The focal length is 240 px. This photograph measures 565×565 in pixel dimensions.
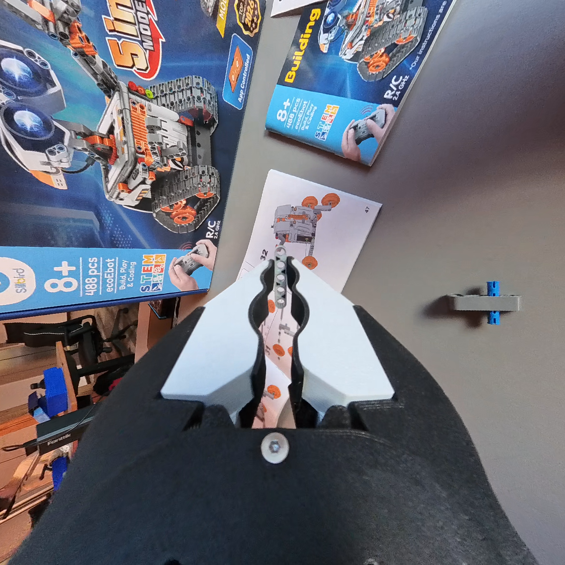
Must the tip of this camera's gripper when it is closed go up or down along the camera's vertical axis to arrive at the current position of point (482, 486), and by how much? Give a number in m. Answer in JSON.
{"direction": "down", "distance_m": 0.055}

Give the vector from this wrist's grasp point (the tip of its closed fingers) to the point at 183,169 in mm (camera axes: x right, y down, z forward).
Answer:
(-99, -99, 85)

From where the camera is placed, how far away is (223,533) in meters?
0.04

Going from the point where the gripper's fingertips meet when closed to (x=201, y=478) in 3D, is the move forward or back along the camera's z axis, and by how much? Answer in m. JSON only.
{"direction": "back", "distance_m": 0.107}

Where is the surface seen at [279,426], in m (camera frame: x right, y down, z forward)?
(-0.003, 0.160, 0.264)

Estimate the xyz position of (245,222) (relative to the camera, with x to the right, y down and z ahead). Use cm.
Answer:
(-4.3, -6.9, 27.4)

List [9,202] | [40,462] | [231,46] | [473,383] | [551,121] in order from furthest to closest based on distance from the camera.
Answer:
[40,462]
[231,46]
[9,202]
[473,383]
[551,121]

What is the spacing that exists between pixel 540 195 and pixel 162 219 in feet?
0.94

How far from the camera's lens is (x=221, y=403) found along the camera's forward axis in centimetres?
6.6

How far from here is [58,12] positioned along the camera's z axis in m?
0.15

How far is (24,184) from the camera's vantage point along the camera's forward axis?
0.555 ft

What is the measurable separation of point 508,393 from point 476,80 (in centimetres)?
17.8

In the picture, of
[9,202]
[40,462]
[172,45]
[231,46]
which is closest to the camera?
[9,202]

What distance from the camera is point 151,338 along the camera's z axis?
0.50 m

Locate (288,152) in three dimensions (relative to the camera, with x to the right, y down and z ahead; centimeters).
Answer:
(0.6, -12.3, 22.5)

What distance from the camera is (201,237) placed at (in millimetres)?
289

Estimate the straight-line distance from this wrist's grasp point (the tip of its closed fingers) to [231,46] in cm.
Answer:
22.0

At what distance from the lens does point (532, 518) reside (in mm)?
132

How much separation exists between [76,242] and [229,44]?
22.5cm

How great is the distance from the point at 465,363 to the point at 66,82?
0.32m

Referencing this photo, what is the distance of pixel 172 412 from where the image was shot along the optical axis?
0.06m

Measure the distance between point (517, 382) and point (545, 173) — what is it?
11.2cm

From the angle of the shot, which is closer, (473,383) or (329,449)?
(329,449)

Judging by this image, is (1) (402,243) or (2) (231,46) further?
(2) (231,46)

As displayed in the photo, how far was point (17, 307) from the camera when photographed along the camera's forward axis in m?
0.20

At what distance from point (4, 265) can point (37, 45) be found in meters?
0.15

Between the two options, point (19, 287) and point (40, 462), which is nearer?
point (19, 287)
